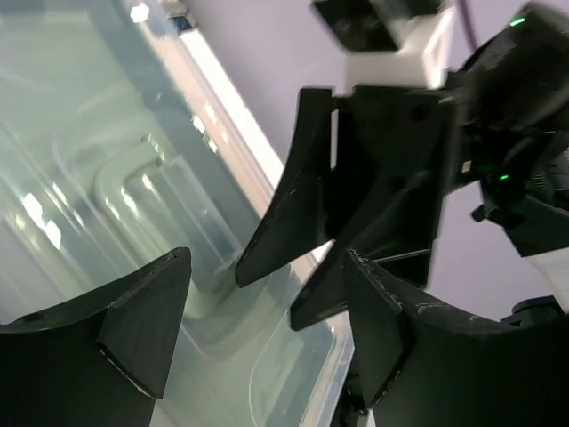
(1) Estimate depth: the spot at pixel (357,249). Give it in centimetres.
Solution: Approximately 16.3 centimetres.
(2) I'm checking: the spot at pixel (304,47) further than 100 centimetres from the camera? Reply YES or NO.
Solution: NO.
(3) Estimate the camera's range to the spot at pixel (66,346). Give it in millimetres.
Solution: Approximately 65 millimetres.
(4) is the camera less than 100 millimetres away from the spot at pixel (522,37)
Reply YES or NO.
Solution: NO.
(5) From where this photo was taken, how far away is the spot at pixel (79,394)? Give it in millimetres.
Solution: Approximately 70 millimetres.
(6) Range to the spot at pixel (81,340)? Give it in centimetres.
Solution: Approximately 7.0 centimetres.
